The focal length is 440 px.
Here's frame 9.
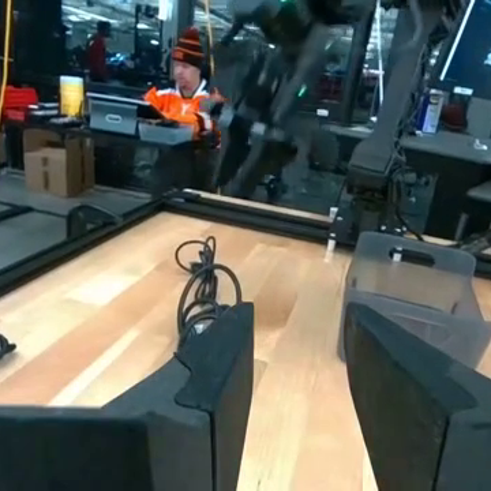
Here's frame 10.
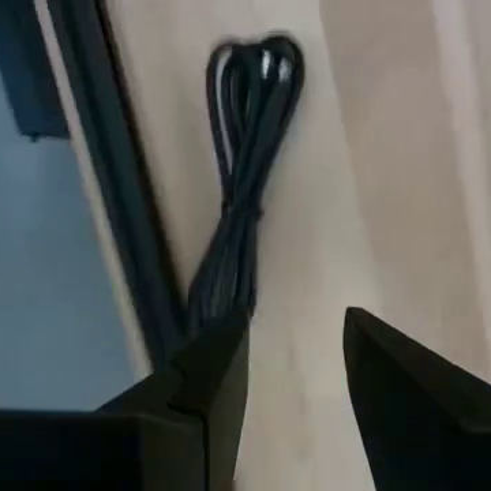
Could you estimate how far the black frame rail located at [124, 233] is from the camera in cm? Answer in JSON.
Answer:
{"value_cm": 23.1}
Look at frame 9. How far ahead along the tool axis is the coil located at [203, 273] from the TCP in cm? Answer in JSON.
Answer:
{"value_cm": 38.0}
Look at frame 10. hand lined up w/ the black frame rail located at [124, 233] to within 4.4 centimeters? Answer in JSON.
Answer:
{"value": false}
